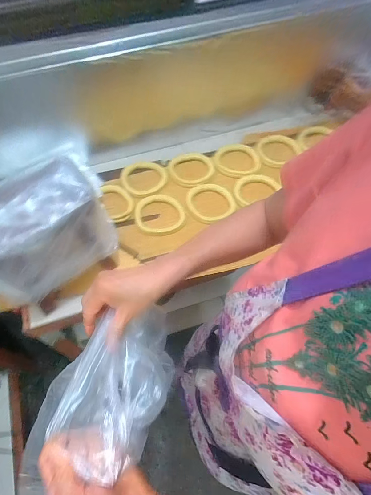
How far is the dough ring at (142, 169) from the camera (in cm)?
84.6
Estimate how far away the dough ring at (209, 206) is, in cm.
79.6
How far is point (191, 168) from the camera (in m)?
0.838
